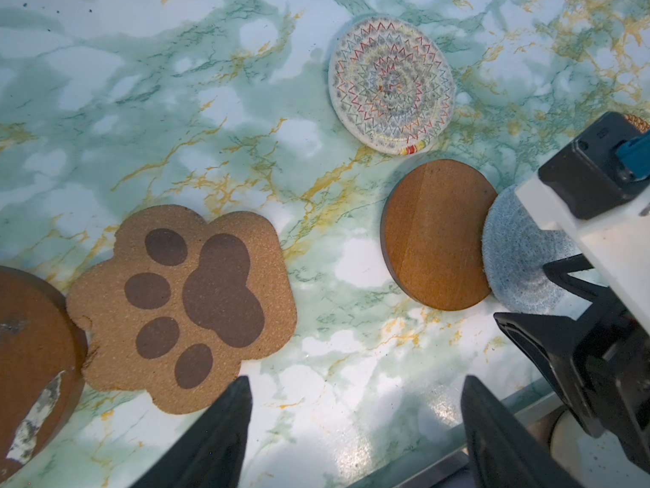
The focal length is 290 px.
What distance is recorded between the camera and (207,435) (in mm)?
75

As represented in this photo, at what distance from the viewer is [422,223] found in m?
0.212

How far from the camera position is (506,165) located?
239mm

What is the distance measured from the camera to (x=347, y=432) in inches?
8.15

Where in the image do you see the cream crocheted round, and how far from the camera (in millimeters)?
(391,84), 219 millimeters

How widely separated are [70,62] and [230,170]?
0.112m

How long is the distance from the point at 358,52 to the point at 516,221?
17.8 cm

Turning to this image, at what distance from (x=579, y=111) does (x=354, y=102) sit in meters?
0.234

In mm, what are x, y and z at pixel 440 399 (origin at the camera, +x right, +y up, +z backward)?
(90, -111, -219)

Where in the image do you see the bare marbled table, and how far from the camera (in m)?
(61, 122), 0.187 m

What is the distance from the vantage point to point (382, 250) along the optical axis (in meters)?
0.212

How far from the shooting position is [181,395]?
188 millimetres

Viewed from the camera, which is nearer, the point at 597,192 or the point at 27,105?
the point at 597,192

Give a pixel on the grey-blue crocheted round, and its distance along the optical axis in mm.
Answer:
(516, 254), 217 mm

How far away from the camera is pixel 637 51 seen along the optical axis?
27.5 centimetres

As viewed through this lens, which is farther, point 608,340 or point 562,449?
point 562,449

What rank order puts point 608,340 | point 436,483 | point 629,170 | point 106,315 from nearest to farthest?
point 629,170 → point 608,340 → point 106,315 → point 436,483

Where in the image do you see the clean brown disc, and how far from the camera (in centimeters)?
(431,237), 21.2 centimeters

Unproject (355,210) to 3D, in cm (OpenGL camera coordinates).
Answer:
(2.4, 2.4, -21.4)

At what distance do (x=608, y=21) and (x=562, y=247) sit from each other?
0.251 m

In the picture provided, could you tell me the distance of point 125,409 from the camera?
7.35 inches

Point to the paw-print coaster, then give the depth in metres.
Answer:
(184, 307), 0.190 metres
